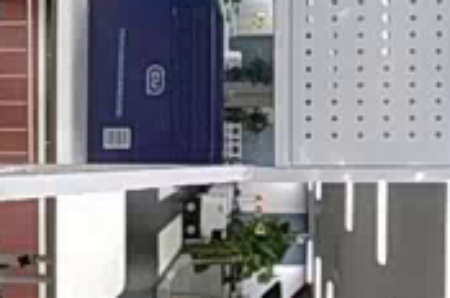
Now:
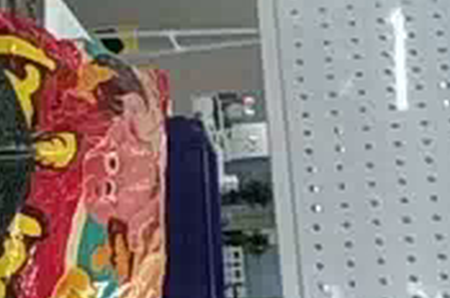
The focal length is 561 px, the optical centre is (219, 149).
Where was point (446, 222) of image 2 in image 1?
[420, 55]
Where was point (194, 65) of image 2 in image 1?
out of view
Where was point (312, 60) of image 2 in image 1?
out of view
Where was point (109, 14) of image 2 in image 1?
out of view
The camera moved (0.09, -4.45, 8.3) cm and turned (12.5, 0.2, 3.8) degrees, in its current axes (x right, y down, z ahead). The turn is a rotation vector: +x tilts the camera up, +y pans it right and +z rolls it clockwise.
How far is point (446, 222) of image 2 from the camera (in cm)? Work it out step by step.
Same point in image 1: (420, 55)
Lens distortion: small
Corrected for the turn = (420, 55) rotated by (-12.5, -0.2, -3.8) degrees = (412, 165)
Parallax in y = 165 - 222 = -57 px
Pixels from centre = 165 - 149 = 16 px
Depth = (focal length * move down - pixels from centre * move ahead) / parallax = (561 * (-4.45) - 16 * 8.3) / (-57) = (-2496.45 - 132.8) / (-57) = -2629.25 / (-57) = 46.1 cm
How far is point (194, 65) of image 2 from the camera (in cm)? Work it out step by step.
Same point in image 1: out of view, so can't triangulate
Depth by eye ≈ 255.8 cm
